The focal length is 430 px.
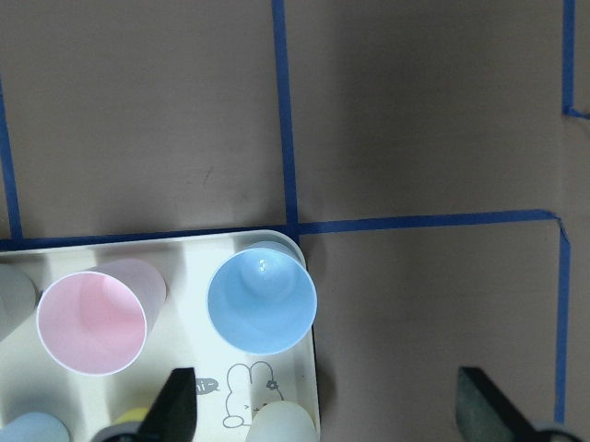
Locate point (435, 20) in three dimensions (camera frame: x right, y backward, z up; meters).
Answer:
(0.113, -0.351, 0.166)

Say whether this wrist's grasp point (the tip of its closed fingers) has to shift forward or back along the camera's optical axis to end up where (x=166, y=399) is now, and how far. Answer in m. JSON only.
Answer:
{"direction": "back", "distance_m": 0.038}

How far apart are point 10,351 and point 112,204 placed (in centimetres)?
16.3

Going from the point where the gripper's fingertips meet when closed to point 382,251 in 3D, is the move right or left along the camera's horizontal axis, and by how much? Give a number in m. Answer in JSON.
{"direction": "right", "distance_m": 0.063}

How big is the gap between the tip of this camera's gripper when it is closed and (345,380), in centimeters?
25.5

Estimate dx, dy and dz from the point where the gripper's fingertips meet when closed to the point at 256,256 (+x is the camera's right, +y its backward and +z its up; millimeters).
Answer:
(-48, -214, 28)

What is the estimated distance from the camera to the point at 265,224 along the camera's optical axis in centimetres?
37.4

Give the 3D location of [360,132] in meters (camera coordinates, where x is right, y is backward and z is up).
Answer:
(0.054, -0.363, 0.077)

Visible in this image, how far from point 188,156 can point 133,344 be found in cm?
15.9

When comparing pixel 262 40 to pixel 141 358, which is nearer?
pixel 262 40

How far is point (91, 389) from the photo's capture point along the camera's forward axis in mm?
391

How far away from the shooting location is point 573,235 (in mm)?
378

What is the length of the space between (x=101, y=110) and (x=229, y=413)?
0.294 m

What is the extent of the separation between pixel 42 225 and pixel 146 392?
0.580ft

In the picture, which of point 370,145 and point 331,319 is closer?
point 370,145

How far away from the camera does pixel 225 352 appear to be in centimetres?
39.1

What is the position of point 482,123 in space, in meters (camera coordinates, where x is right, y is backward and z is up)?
(0.157, -0.363, 0.084)

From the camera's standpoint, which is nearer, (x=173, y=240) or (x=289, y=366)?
(x=173, y=240)

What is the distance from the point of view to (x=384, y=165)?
368mm

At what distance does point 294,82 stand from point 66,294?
0.242 meters

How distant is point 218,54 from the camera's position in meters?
0.353

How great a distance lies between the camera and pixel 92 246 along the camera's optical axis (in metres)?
0.366

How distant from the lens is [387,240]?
0.377 meters

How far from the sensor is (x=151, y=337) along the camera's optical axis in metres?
0.387

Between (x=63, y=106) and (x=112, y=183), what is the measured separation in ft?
0.244
